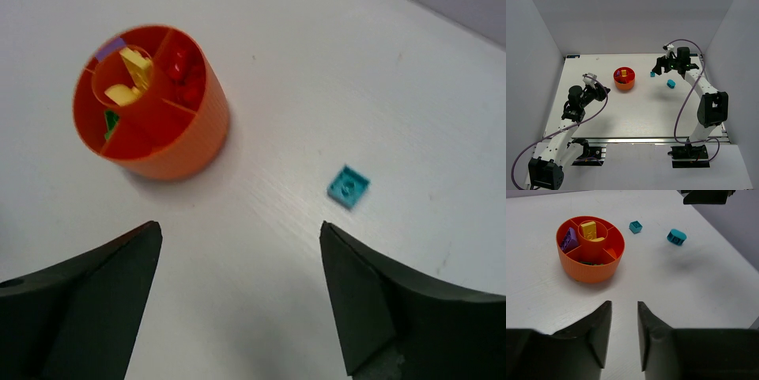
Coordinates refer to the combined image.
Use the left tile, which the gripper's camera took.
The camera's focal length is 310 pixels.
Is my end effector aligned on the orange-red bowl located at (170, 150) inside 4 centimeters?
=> No.
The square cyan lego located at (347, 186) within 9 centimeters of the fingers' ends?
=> No.
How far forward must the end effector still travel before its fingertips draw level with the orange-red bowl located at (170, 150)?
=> Counting only the direction the gripper points, the orange-red bowl located at (170, 150) is ahead of the jaw tips by 130 millimeters.
